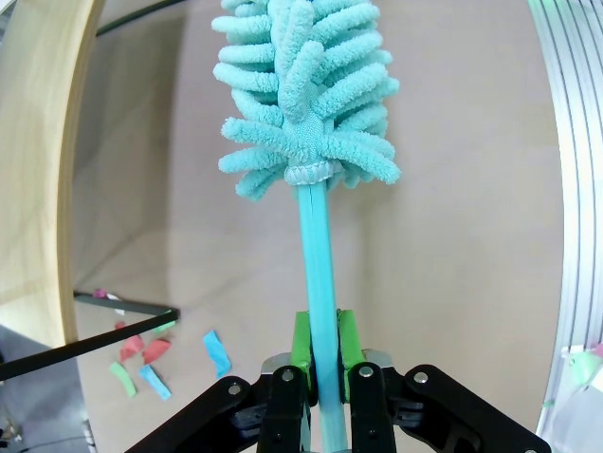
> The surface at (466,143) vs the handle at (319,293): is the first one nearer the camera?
no
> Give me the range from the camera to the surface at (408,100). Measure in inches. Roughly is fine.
Maybe 12 in.
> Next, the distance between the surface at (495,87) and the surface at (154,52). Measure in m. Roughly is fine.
They're about 0.40 m apart.
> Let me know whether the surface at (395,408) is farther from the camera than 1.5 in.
yes
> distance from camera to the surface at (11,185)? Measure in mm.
I'd estimate 224 mm.
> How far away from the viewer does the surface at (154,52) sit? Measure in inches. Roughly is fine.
Maybe 15 in.
